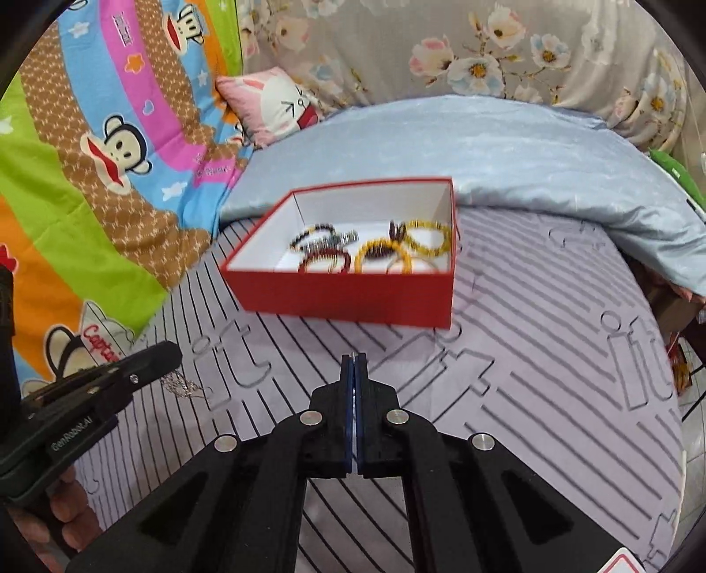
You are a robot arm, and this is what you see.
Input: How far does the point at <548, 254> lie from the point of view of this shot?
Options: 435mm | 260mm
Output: 260mm
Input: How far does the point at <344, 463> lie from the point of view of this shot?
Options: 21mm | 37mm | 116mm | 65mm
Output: 65mm
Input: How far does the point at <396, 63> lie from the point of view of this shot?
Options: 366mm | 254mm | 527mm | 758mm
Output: 758mm
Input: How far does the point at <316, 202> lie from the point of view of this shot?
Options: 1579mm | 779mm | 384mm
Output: 384mm
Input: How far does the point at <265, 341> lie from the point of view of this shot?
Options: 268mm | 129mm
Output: 268mm
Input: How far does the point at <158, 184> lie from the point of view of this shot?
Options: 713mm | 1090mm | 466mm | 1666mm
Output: 466mm
